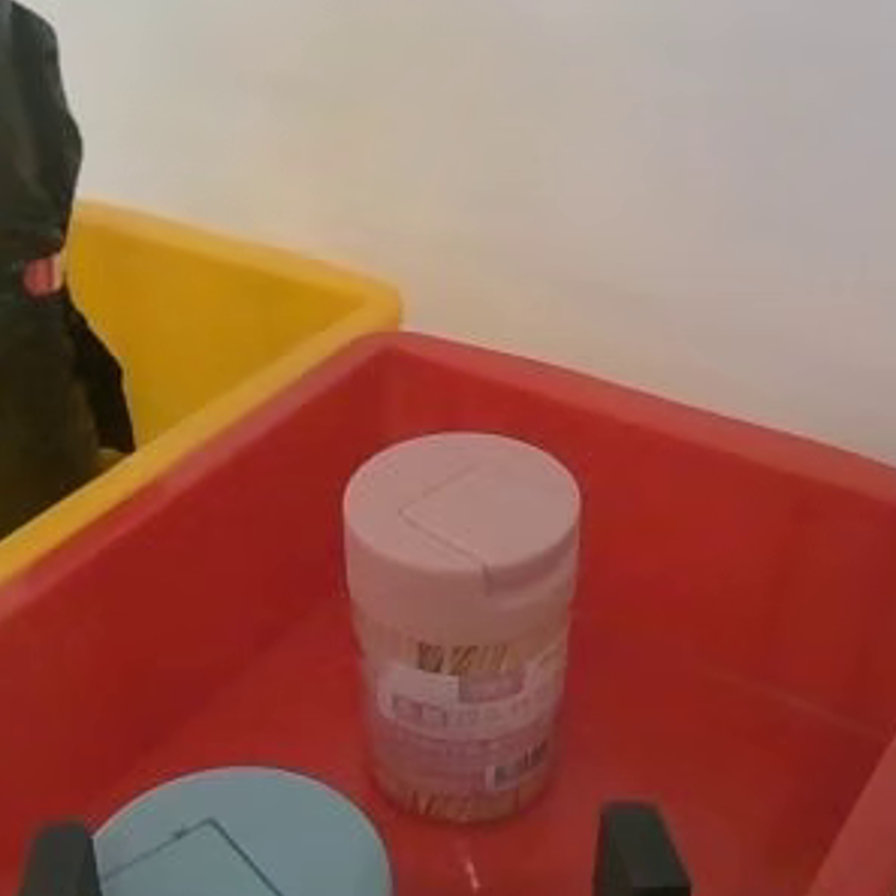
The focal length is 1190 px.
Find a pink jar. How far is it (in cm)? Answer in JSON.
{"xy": [454, 638], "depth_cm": 24.0}
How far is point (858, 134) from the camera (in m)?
0.318
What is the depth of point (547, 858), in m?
0.273
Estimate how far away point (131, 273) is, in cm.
40.7
